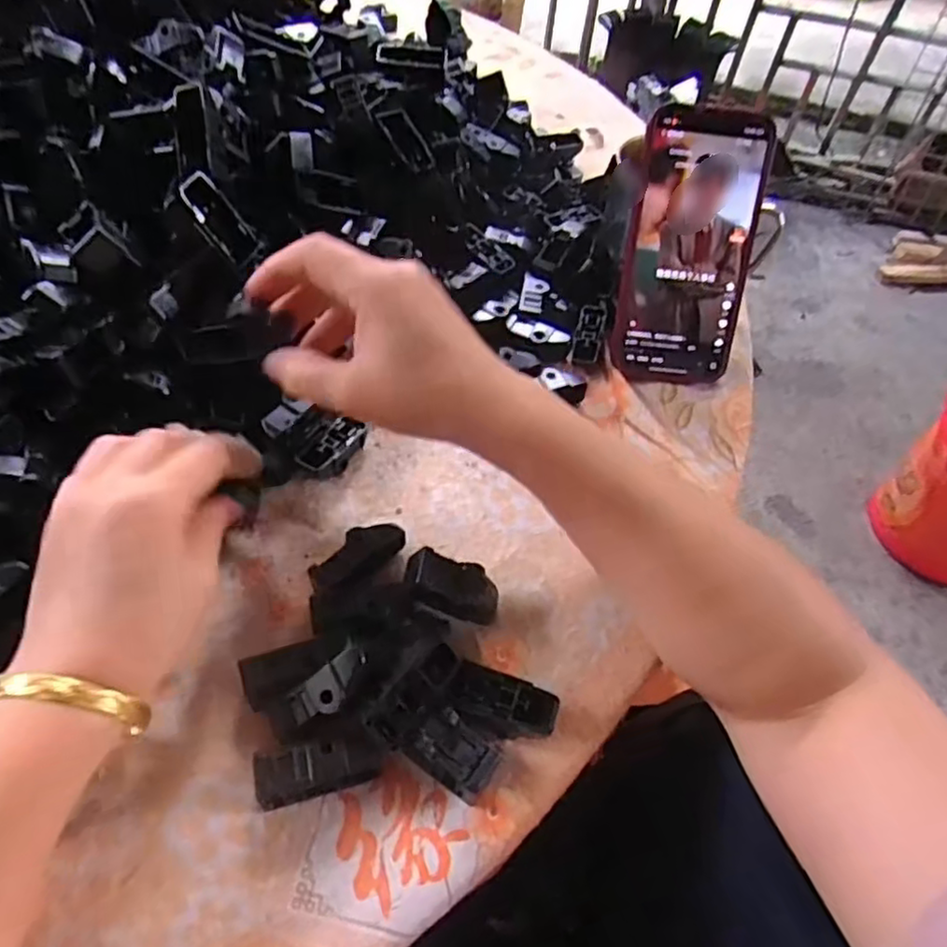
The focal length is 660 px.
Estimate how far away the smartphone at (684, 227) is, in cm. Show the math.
Edges: (714, 105), (660, 381)
Real size across the view ~ 17.2 cm
Size in pixels = sqrt((714 - 660)**2 + (381 - 105)**2) = 281 px
Distance from the camera = focal length * real size / size in pixels = 660 * 17.2 / 281 = 40.4 cm
